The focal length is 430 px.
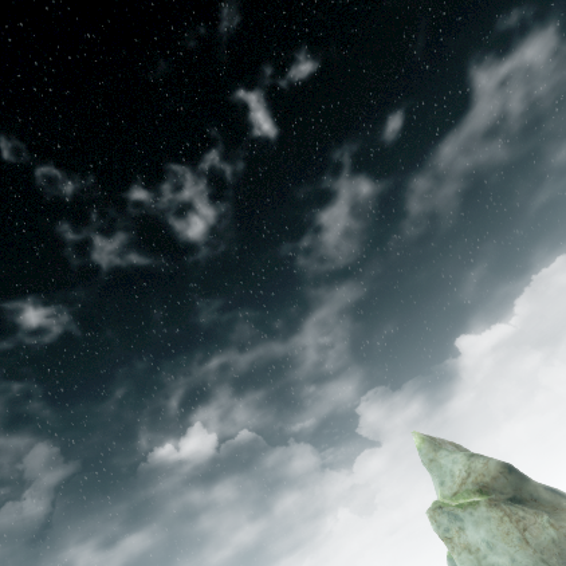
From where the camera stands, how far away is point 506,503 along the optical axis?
36229 mm

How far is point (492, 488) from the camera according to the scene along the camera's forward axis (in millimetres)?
37752

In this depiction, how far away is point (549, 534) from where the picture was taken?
33507 millimetres

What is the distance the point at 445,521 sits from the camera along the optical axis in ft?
124

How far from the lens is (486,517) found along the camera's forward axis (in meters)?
36.1

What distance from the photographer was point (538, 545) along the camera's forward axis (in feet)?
109

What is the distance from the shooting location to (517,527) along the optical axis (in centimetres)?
3452

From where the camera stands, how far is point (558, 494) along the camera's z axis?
120 ft

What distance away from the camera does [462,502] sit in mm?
37763
